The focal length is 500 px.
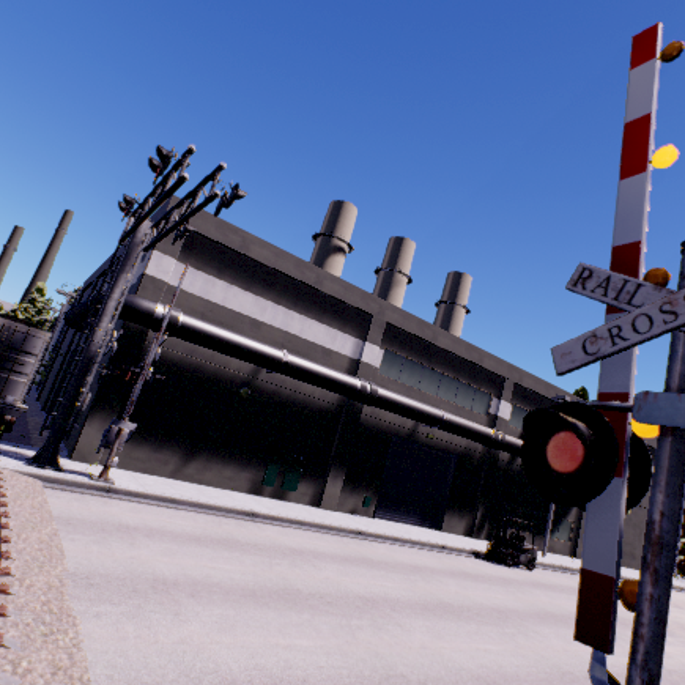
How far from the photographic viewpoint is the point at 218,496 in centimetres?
1978

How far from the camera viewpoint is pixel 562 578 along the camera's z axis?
83.6 ft

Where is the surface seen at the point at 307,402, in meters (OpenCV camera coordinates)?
(-1.62, 2.87, 24.38)

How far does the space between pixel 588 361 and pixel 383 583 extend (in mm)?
12548

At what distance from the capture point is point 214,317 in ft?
72.2

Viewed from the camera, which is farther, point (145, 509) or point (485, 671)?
point (145, 509)

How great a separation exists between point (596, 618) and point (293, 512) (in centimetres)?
1879

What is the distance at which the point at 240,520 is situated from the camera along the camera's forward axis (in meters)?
17.8

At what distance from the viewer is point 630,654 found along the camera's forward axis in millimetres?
3075

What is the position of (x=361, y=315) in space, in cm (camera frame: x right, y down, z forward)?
(103, -139, 2616)

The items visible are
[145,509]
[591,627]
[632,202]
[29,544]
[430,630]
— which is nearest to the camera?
[591,627]

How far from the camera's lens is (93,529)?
12046 millimetres

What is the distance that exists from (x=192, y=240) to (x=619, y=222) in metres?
19.7

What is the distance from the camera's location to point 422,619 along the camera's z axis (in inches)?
472

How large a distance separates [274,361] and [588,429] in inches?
745

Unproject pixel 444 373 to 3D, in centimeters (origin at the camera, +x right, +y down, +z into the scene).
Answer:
(605, 184, 2934)

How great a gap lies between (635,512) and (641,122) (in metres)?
44.7

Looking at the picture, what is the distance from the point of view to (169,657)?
23.3ft

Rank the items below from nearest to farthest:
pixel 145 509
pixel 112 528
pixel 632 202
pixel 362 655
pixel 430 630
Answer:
pixel 632 202 → pixel 362 655 → pixel 430 630 → pixel 112 528 → pixel 145 509

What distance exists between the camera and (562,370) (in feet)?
13.1

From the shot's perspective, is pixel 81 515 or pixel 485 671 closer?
pixel 485 671

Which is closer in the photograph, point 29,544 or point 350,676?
point 350,676

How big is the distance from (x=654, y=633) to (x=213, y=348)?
1916 cm
